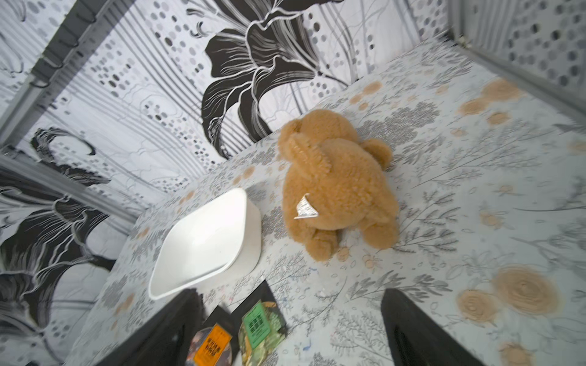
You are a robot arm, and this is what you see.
Based on this wrist cam shot, is the tan plush toy seen at (336, 186) left of where the TCP is now? Yes or no?
Answer: No.
How far should I advance the hand so its fingertips are level with the tan plush toy seen at (336, 186) in cm?
Answer: Approx. 12.5 centimetres.
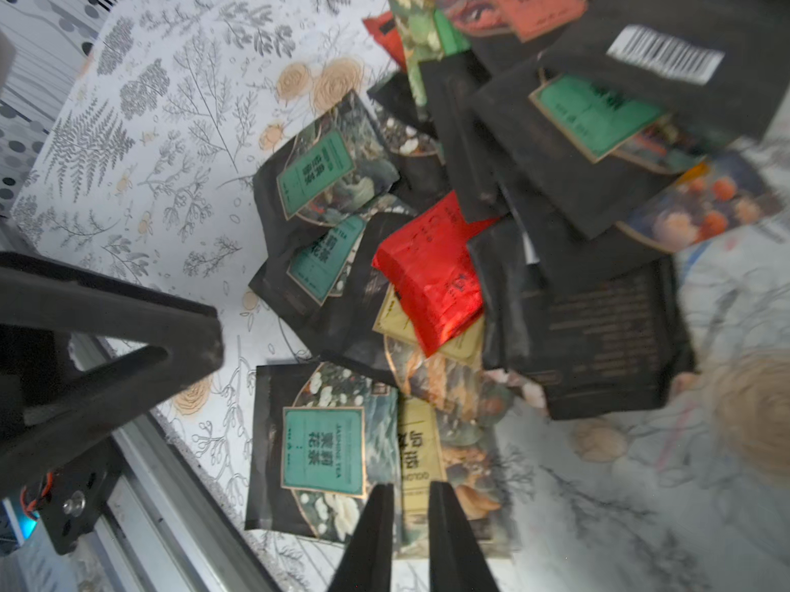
Based on this wrist cam shot, is the black tea bag seen at (706, 58) left of where the TCP is now? Yes or no?
Answer: No.
How far should I advance the hand so its fingertips are level with the red sachet seen at (423, 260) in cm?
Answer: Approx. 8.1 centimetres.
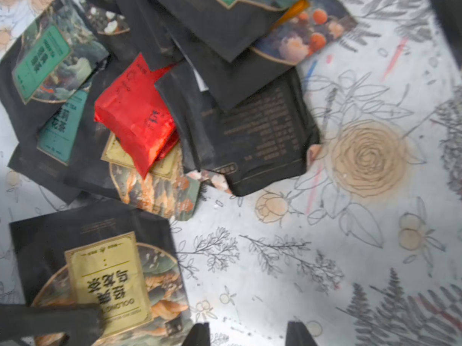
Based on this wrist cam shot, is the red sachet seen at (130, 109) left of where the TCP is now? Yes or no?
Answer: Yes.
How far should I advance the hand so its fingertips are level with the red sachet seen at (130, 109) in cm?
Answer: Approx. 8.6 centimetres.
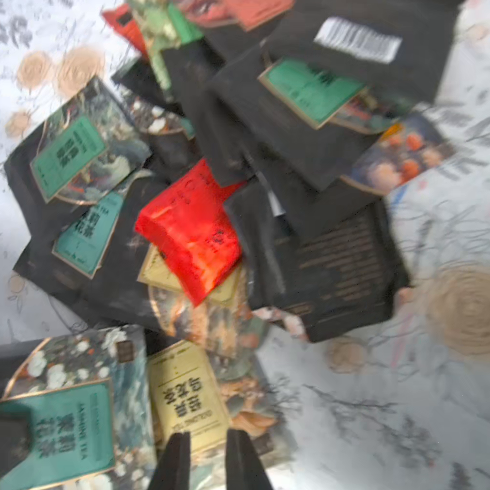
Based on this wrist cam shot, is the red sachet seen at (184, 223) left of where the TCP is now? Yes or no?
Answer: Yes.
How far should I advance the hand so its fingertips are level with the red sachet seen at (184, 223) in cm?
Answer: Approx. 9.0 centimetres.
